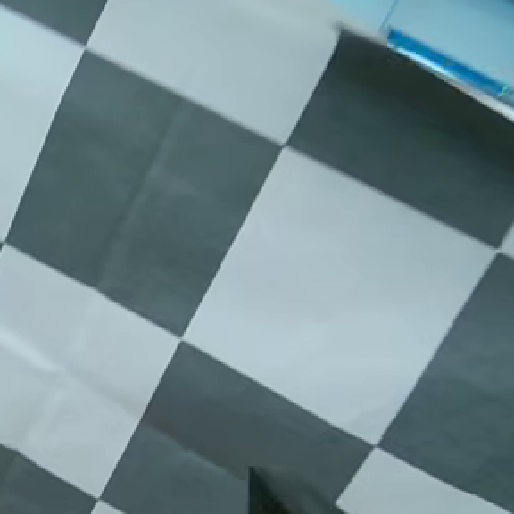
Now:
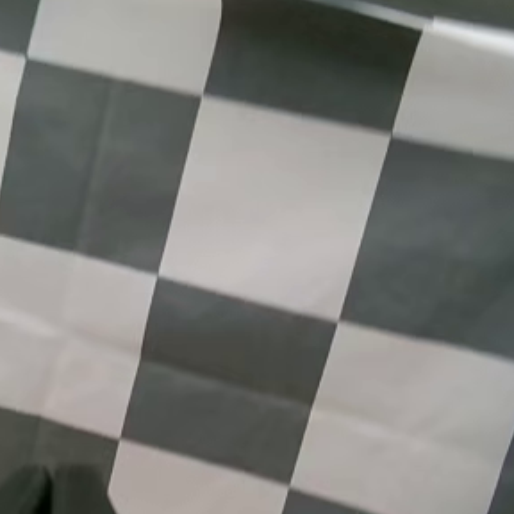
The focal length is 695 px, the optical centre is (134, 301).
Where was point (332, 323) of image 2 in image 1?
[368, 446]
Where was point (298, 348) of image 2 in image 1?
[321, 461]
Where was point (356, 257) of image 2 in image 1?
[415, 381]
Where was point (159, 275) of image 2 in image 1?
[184, 339]
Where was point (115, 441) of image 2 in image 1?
[92, 500]
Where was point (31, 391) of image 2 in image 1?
[12, 425]
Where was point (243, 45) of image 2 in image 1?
[349, 98]
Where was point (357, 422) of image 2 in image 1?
out of view
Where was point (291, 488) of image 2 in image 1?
out of view
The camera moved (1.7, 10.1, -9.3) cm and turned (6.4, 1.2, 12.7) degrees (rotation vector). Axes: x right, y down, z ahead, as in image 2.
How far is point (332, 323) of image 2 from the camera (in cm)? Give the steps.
Match in image 1: (368, 446)
Lens distortion: small
Corrected for the turn = (368, 446) rotated by (-6.4, -1.2, -12.7) degrees = (393, 472)
Disparity in y = 472 - 323 = 149 px
Pixels from centre = 472 - 301 = 171 px
Depth = (focal length × move down - pixels from centre × move ahead) / disparity = (695 × 10.1 - 171 × (-9.3)) / 149 = (7019.5 - (-1590.3)) / 149 = 8609.8 / 149 = 57.8 cm
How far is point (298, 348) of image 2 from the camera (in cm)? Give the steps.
Match in image 1: (321, 461)
Lens distortion: small
Corrected for the turn = (321, 461) rotated by (-6.4, -1.2, -12.7) degrees = (351, 498)
Disparity in y = 498 - 348 = 150 px
Pixels from centre = 498 - 301 = 197 px
Depth = (focal length × move down - pixels from centre × move ahead) / disparity = (695 × 10.1 - 197 × (-9.3)) / 150 = (7019.5 - (-1832.1)) / 150 = 8851.6 / 150 = 59.0 cm
